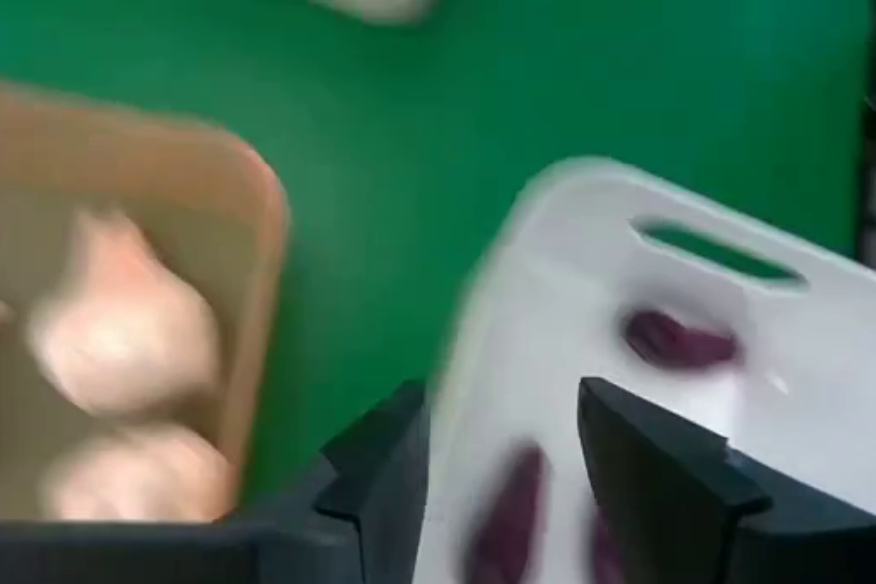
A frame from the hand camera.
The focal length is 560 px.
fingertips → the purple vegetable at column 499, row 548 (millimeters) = 118
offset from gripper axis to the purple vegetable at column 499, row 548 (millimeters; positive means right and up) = (9, -97)
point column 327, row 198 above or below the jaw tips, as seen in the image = above
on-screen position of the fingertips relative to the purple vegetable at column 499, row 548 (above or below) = above
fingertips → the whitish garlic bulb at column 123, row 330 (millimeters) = 110
